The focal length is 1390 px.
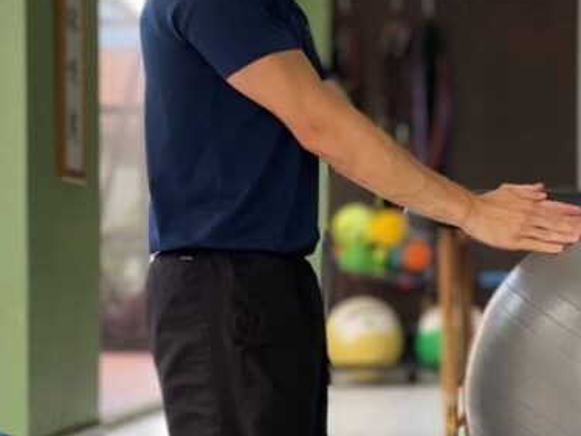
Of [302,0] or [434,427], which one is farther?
[302,0]

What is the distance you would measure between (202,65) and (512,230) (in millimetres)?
587

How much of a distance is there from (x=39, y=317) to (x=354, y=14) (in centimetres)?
441

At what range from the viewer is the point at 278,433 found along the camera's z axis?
231 cm

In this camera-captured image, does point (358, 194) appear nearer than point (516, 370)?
No

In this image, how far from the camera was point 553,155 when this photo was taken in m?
8.04

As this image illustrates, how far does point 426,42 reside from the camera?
8.02 meters

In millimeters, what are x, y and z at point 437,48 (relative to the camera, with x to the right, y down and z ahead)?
(849, -979, 8008)

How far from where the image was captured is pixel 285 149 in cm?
236

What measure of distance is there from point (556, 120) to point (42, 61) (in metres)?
4.46

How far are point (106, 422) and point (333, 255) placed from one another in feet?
8.73

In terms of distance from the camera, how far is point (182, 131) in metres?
2.36

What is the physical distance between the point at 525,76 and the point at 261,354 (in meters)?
6.00

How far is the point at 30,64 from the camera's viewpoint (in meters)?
4.09

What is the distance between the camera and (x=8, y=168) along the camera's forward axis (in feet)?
13.3

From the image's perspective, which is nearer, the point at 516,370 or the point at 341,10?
the point at 516,370

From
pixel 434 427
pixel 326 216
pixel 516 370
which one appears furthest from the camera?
pixel 326 216

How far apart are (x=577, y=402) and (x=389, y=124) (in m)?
6.00

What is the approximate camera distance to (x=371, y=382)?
24.0 feet

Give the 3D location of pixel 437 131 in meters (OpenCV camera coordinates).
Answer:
(0.84, -0.50, 7.96)

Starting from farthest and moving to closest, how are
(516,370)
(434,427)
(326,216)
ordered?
(326,216)
(434,427)
(516,370)

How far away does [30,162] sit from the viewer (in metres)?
4.08

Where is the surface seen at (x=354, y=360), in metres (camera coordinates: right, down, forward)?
(0.33, 0.74, 7.21)
